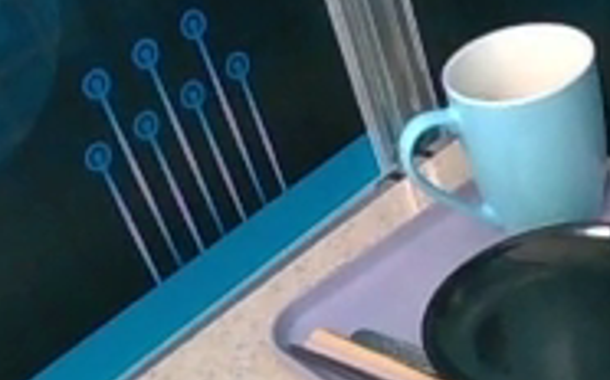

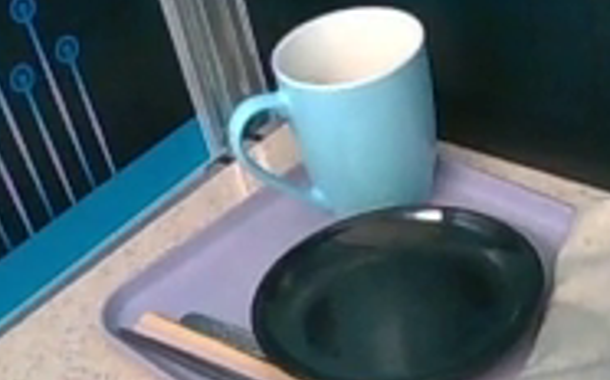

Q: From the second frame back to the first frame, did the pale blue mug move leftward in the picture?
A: no
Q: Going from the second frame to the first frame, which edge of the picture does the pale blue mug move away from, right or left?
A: left
